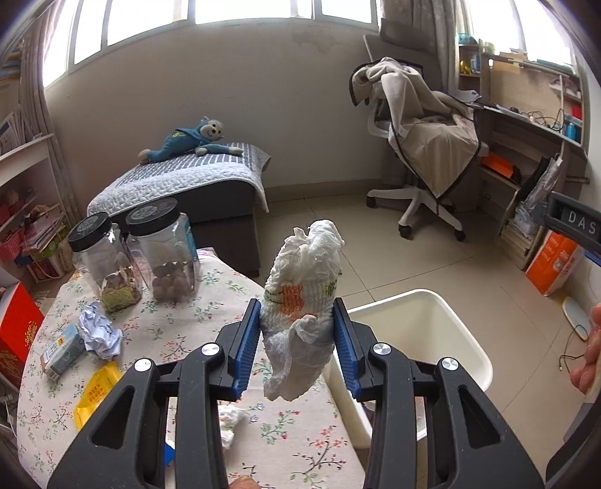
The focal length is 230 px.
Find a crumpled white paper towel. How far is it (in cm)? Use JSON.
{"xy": [304, 301], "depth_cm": 10.1}
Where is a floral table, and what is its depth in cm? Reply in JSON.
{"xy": [150, 327], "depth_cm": 30.7}
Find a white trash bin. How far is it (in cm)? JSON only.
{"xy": [462, 327], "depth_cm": 28.9}
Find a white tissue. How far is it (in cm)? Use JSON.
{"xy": [228, 417], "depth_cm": 18.9}
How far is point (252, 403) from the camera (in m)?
0.23
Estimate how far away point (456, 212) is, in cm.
119.9
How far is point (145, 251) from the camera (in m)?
0.29
